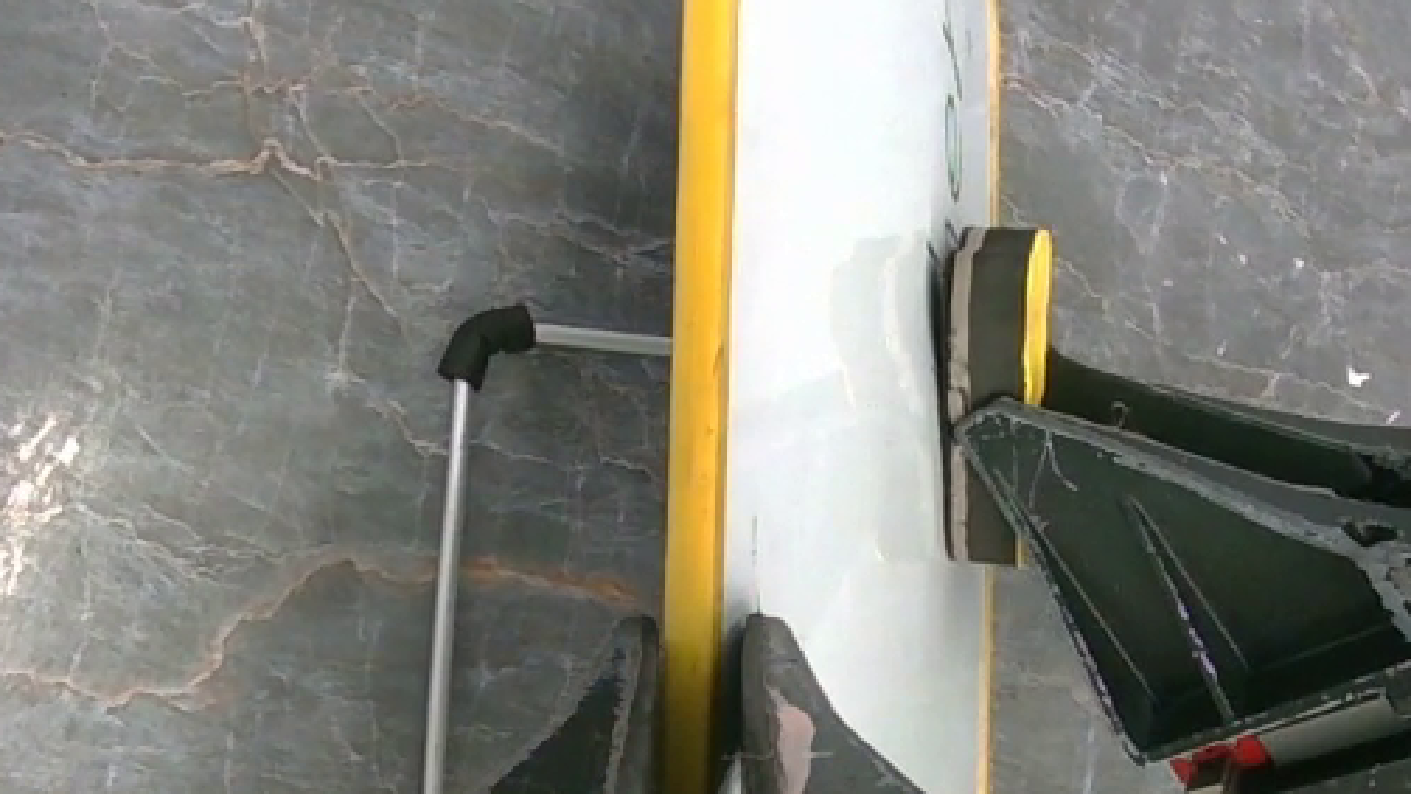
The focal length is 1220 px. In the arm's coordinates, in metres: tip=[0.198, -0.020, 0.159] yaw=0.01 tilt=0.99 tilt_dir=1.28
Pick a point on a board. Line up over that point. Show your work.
Board: pixel (859, 439)
Where the gripper would land: (450, 602)
Offset right in the picture: about 0.043 m
Offset up in the picture: about 0.031 m
Picture right, in the arm's axes = (cos(yaw), sin(yaw)) = (cos(0.01), sin(0.01)) = (1.000, 0.010)
Picture up, in the arm's axes = (-sin(yaw), cos(yaw)) = (-0.010, 1.000)
Move = offset right * picture right + offset up * picture up = 0.043 * (1.000, 0.010) + 0.031 * (-0.010, 1.000) = (0.043, 0.031) m
New position = tip + move = (0.198, -0.020) + (0.043, 0.031) = (0.241, 0.011) m
Distance to move = sqrt(0.043^2 + 0.031^2) = 0.053 m
Lined up already (within 0.02 m)? 0.053 >= 0.02, so no
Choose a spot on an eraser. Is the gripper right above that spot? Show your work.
Eraser: pixel (997, 338)
Where the gripper would land: (450, 602)
Offset right in the picture: about 0.096 m
Offset up in the picture: about 0.056 m
Picture right, in the arm's axes = (cos(yaw), sin(yaw)) = (cos(0.01), sin(0.01)) = (1.000, 0.010)
Picture up, in the arm's axes = (-sin(yaw), cos(yaw)) = (-0.010, 1.000)
Move = offset right * picture right + offset up * picture up = 0.096 * (1.000, 0.010) + 0.056 * (-0.010, 1.000) = (0.095, 0.057) m
New position = tip + move = (0.198, -0.020) + (0.095, 0.057) = (0.293, 0.037) m
Distance to move = sqrt(0.095^2 + 0.057^2) = 0.111 m
Lined up (within 0.02 m)? 0.111 >= 0.02, so no
